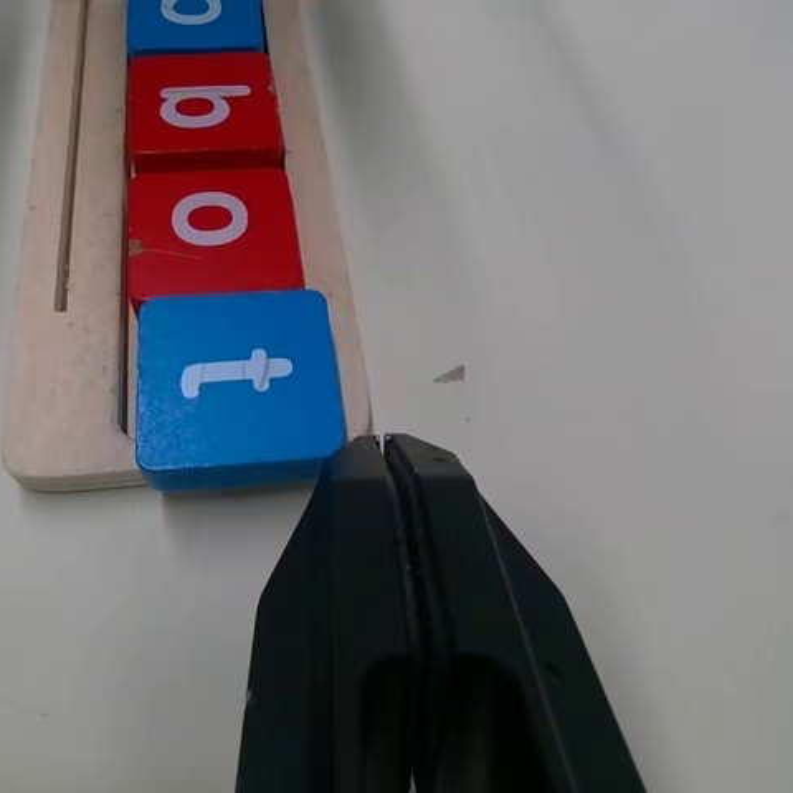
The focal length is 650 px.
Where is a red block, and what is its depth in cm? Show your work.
Position in the image: (204, 111)
Endpoints: (129, 115), (276, 108)
Apparent size = sqrt((276 - 129)^2 + (115 - 108)^2) = 147 px
Real size ≈ 2.8 cm
Distance from the camera = focal length * real size / apparent size = 650 * 2.8 / 147 = 12.4 cm
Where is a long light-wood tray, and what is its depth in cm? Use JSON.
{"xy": [68, 422], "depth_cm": 10.3}
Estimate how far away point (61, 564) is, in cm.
10.2
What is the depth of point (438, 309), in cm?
12.7
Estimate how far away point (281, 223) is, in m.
0.113
